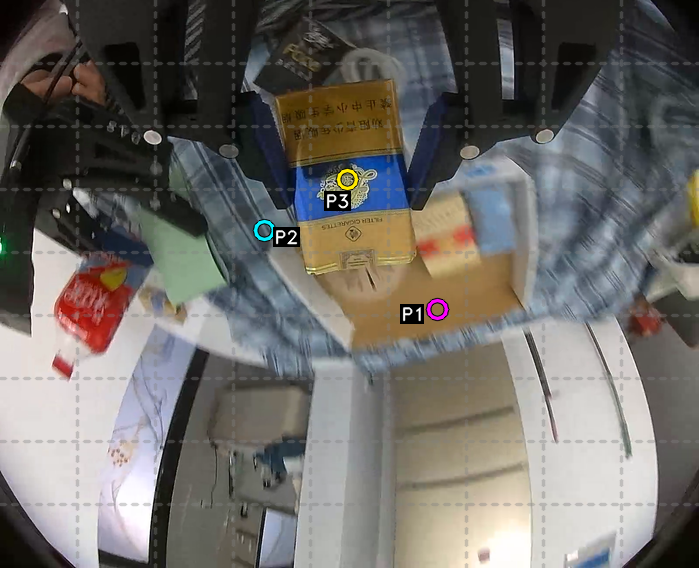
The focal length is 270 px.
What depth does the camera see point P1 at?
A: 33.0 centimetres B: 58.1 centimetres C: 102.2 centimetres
A: 33.0 centimetres
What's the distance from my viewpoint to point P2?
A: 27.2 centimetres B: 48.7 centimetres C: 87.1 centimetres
A: 27.2 centimetres
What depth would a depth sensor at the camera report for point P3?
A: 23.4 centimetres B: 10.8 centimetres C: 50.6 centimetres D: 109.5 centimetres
B: 10.8 centimetres
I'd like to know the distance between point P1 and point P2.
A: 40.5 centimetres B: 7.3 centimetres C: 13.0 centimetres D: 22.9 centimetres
D: 22.9 centimetres
